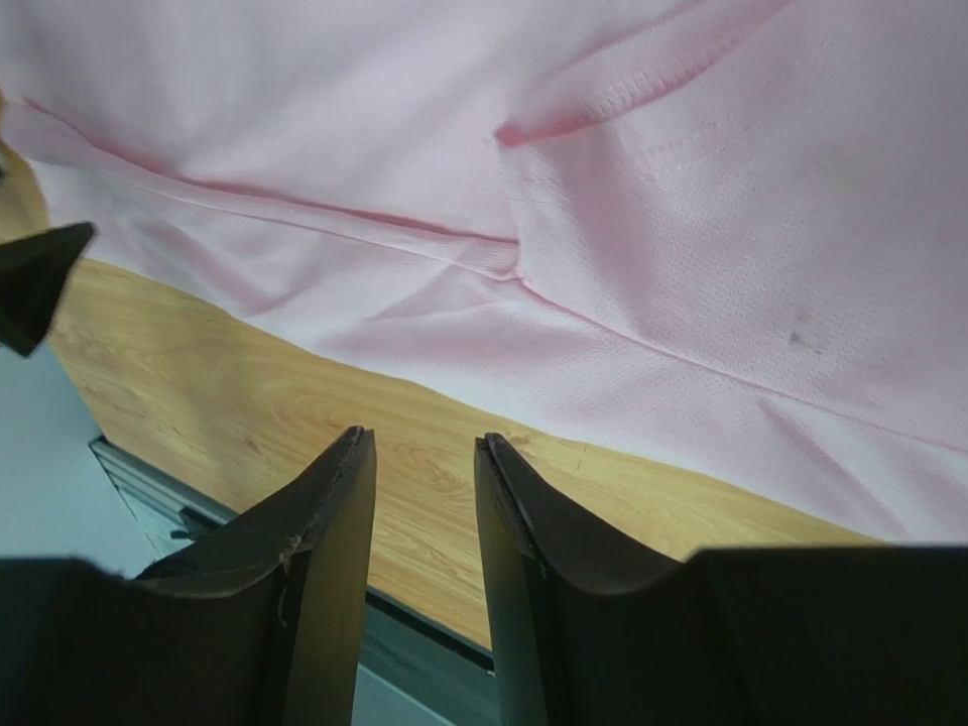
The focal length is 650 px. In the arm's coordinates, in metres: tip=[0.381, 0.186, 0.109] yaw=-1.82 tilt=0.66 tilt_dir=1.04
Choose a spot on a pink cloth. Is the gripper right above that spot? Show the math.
Pink cloth: at (686, 225)
Going straight down, the gripper lands at: (613, 248)
Offset right in the picture ~ 0.020 m
Offset up in the picture ~ 0.014 m
Picture right, in the arm's axes = (cos(yaw), sin(yaw)) = (cos(-1.82), sin(-1.82)) = (-0.247, -0.969)
Picture up, in the arm's axes = (-sin(yaw), cos(yaw)) = (0.969, -0.247)
Move = offset right * picture right + offset up * picture up = 0.020 * (-0.247, -0.969) + 0.014 * (0.969, -0.247) = (0.009, -0.023) m
New position = tip + move = (0.381, 0.186) + (0.009, -0.023) = (0.390, 0.163) m
Length of the move = sqrt(0.009**2 + (-0.023)**2) = 0.025 m
Lined up (within 0.02 m)? 0.025 >= 0.02, so no
